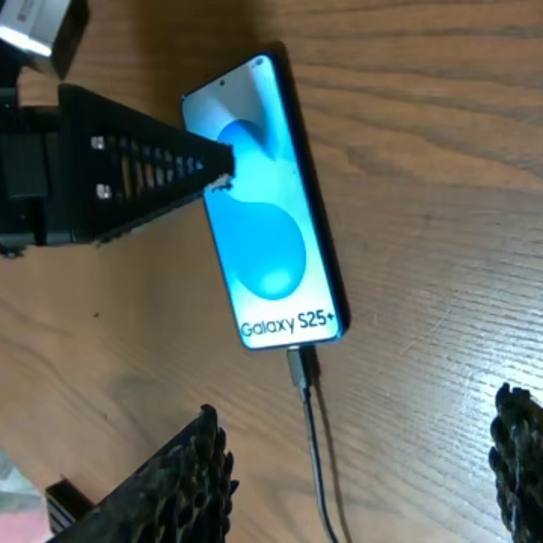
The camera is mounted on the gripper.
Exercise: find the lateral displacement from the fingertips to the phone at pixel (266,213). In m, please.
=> 0.044 m left
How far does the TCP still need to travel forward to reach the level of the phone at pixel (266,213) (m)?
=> 0.186 m
